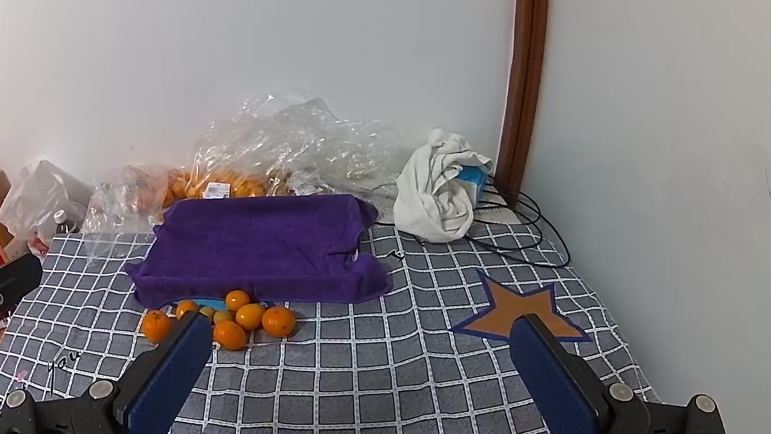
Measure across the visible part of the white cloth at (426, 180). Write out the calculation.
Actual span ≈ 13.1 cm
Endpoints: (401, 172), (471, 197)
Span in the image = √((471 − 401)² + (197 − 172)²) = 74 px
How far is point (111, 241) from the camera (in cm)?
53.3
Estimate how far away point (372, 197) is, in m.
0.678
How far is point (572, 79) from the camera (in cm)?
53.8
